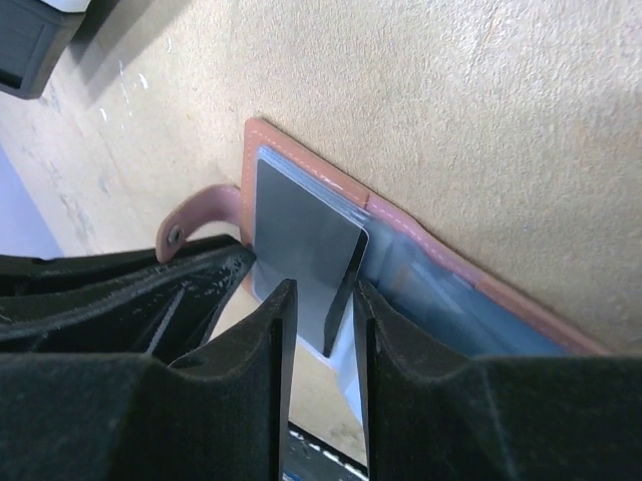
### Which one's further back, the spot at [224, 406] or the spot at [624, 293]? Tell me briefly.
Farther: the spot at [624, 293]

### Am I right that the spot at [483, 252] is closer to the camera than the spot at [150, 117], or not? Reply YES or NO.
YES

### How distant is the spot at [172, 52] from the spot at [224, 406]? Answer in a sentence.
My estimate is 16.5 cm.

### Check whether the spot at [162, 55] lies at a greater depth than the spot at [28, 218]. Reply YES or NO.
NO

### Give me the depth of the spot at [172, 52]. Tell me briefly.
About 16.7 cm from the camera.

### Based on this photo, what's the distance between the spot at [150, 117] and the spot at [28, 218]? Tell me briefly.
Looks like 50.9 cm.

